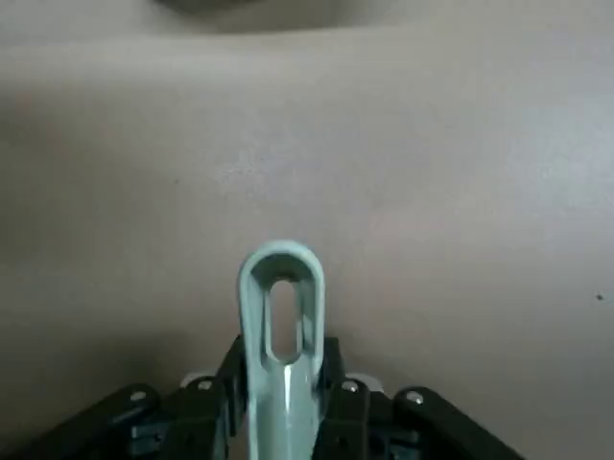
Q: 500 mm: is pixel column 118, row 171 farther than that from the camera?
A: no
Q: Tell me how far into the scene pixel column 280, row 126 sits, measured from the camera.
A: About 253 mm.
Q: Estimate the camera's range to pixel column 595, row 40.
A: Close to 260 mm.
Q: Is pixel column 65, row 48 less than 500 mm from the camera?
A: yes
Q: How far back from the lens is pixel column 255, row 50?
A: 263 mm from the camera.
